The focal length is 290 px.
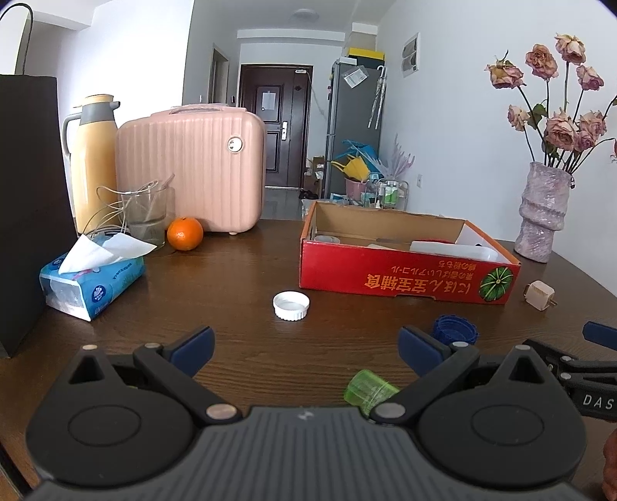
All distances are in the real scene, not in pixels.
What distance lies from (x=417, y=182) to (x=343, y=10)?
8.748ft

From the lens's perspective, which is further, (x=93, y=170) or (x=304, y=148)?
(x=304, y=148)

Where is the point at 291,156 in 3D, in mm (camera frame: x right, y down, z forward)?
(-254, -1648, 4537)

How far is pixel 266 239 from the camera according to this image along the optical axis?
1.760 feet

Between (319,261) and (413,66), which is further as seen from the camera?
(413,66)

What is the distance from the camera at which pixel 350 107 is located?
8.866 feet

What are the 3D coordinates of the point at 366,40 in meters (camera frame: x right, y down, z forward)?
(0.759, -2.758, 2.850)

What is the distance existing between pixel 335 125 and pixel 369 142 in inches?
15.70

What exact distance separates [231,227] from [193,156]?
0.152m

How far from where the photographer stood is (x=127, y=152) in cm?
44.1

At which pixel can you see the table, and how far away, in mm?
(239, 270), 420 mm

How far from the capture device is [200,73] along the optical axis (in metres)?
2.483

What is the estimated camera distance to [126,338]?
0.255m

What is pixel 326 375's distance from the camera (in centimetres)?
24.6

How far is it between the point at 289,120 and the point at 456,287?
14.963 ft

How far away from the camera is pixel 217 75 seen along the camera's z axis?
129.88 inches

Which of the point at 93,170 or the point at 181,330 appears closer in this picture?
the point at 181,330

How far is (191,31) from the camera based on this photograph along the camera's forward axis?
195.9 cm
